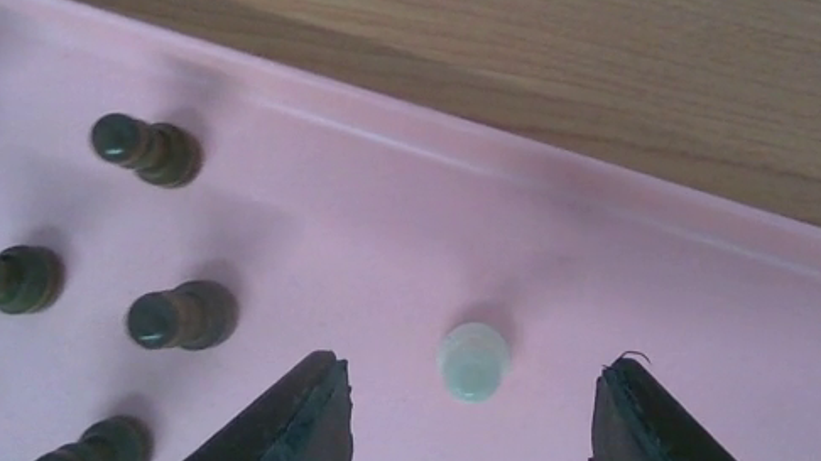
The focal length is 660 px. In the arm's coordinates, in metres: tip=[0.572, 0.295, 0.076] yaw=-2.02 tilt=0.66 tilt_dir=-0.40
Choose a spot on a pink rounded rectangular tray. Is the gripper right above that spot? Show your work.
Pink rounded rectangular tray: at (365, 220)
Where the gripper would land: (484, 373)
Gap right in the image ≈ -0.029 m
Gap up in the image ≈ 0.032 m
Image right, in the arm's axes = (cos(yaw), sin(yaw)) = (cos(-2.02), sin(-2.02)) = (-0.434, -0.901)
Image up, in the arm's axes = (-sin(yaw), cos(yaw)) = (0.901, -0.434)
Move = gap right · image right + gap up · image up = -0.029 · (-0.434, -0.901) + 0.032 · (0.901, -0.434) = (0.041, 0.012) m
Target = tip + move = (0.572, 0.295) + (0.041, 0.012) = (0.613, 0.307) m
Length of the move = √(0.041² + 0.012²) = 0.043 m
Lined up (within 0.02 m)? 0.043 ≥ 0.02, so no
